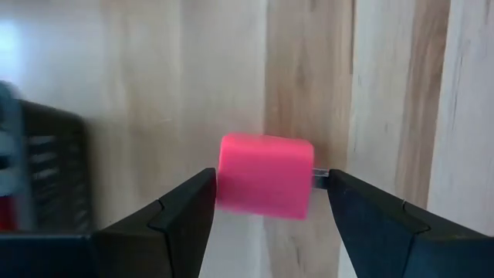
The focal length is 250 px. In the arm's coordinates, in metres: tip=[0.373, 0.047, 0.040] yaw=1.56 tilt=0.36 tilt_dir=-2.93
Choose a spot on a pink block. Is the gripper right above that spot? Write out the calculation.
Pink block: at (265, 175)
Going straight down, the gripper lands at: (271, 184)
Gap right in the picture ≈ -0.002 m
Gap up in the picture ≈ 0.005 m
Picture right, in the arm's axes = (cos(yaw), sin(yaw)) = (cos(1.56), sin(1.56)) = (0.011, 1.000)
Picture up, in the arm's axes = (-sin(yaw), cos(yaw)) = (-1.000, 0.011)
Move = gap right × picture right + gap up × picture up = -0.002 × (0.011, 1.000) + 0.005 × (-1.000, 0.011) = (-0.005, -0.002) m
Goal = tip + move = (0.373, 0.047) + (-0.005, -0.002) = (0.368, 0.045) m
Distance to move = √((-0.005)² + (-0.002)²) = 0.005 m
Lined up (within 0.02 m)? 0.005 < 0.02, so yes
